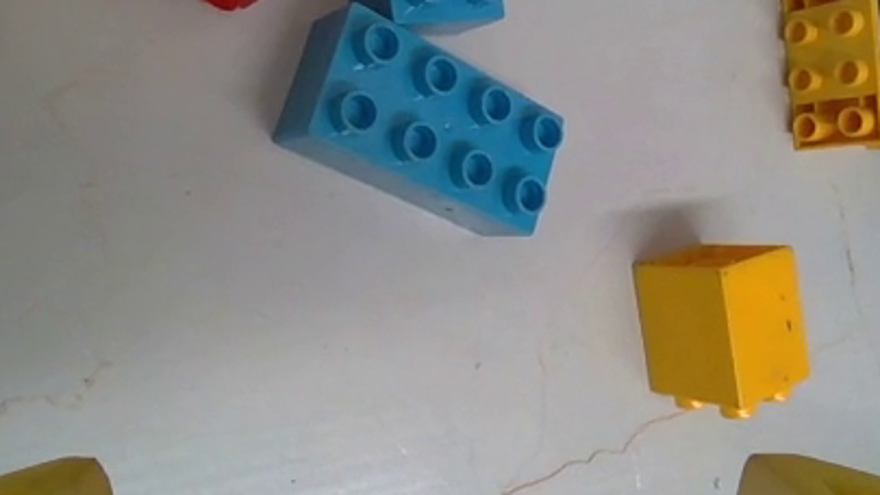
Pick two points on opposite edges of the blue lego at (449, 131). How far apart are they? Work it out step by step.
True span ≈ 6.6 cm
Edge pixels: (299, 65), (551, 177)
Span in pixels = √((551 - 299)² + (177 - 65)²) = 276 px
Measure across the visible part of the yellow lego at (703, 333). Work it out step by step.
True span ≈ 4.3 cm
Edge pixels: (644, 342), (801, 320)
Span in pixels = √((801 - 644)² + (342 - 320)²) = 159 px
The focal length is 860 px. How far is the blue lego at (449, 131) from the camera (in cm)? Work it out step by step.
Depth = focal length × true span / span in pixels = 860 × 6.6 / 276 = 20.6 cm
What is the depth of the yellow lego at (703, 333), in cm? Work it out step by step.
Depth = focal length × true span / span in pixels = 860 × 4.3 / 159 = 23.3 cm
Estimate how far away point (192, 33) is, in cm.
18.3
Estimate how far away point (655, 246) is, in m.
0.254
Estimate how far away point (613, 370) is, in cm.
24.3
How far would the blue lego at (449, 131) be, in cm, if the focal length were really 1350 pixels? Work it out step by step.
Depth = focal length × true span / span in pixels = 1350 × 6.6 / 276 = 32.3 cm
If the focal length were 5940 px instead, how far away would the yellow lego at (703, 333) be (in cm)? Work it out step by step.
Depth = focal length × true span / span in pixels = 5940 × 4.3 / 159 = 160.6 cm
